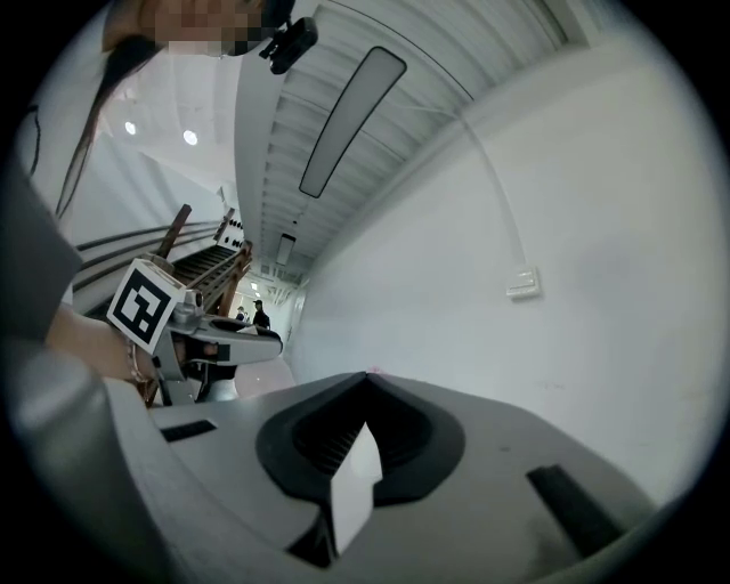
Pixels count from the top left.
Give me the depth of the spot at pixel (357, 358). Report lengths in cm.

Depth: 102.2 centimeters.

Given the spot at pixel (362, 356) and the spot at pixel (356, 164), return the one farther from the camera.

My answer is the spot at pixel (356, 164).

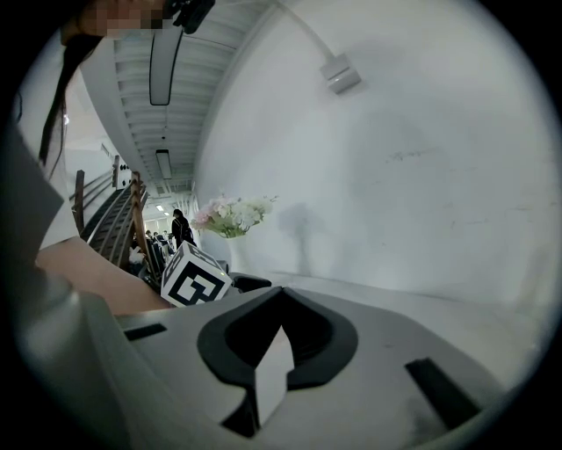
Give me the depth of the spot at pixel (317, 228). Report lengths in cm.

Depth: 42.4 centimeters.

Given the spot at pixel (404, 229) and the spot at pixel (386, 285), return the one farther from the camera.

My answer is the spot at pixel (386, 285).

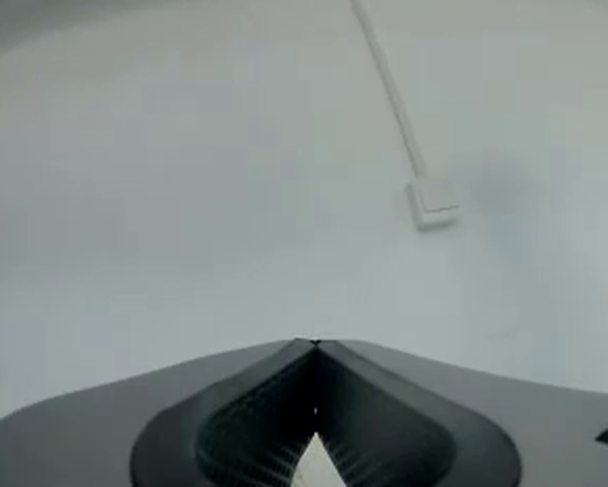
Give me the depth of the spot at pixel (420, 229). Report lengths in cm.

Depth: 58.5 centimeters.

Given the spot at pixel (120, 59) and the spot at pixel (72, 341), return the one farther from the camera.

My answer is the spot at pixel (120, 59).

